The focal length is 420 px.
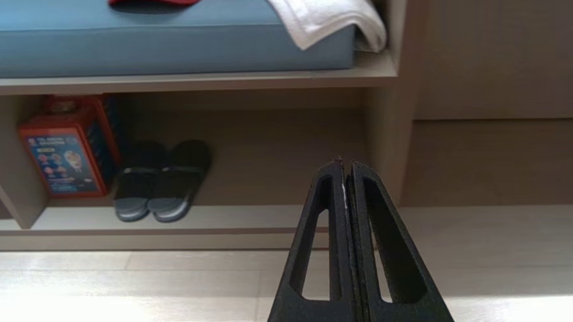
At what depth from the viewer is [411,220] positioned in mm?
1012

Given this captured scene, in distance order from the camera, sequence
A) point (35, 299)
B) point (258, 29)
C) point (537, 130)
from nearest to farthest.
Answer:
1. point (258, 29)
2. point (35, 299)
3. point (537, 130)

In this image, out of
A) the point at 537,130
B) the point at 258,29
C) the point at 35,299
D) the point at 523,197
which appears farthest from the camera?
the point at 537,130

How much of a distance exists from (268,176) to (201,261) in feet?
0.873

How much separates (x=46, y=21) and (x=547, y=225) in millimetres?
1113

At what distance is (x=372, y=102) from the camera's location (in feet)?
3.207

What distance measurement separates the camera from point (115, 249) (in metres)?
0.992

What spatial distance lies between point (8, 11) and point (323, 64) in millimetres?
541

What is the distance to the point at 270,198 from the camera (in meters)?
1.000

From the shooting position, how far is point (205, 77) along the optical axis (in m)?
0.728

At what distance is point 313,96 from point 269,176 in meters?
0.337

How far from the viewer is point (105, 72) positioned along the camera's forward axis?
0.744 m

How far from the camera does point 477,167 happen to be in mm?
1143

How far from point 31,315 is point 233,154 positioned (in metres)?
0.582

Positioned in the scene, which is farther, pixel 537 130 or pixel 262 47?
pixel 537 130

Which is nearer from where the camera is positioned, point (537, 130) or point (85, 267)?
point (85, 267)

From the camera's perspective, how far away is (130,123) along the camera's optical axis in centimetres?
128.4

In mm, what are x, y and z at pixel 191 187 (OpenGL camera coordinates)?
(-224, -65, -1017)

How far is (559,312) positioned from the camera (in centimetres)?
78.8

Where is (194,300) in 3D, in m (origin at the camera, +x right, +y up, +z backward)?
(-0.191, -0.294, -0.875)

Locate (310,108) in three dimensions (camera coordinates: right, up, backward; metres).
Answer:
(0.077, 0.158, -1.296)

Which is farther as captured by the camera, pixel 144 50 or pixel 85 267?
pixel 85 267

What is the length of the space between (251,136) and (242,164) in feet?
0.414
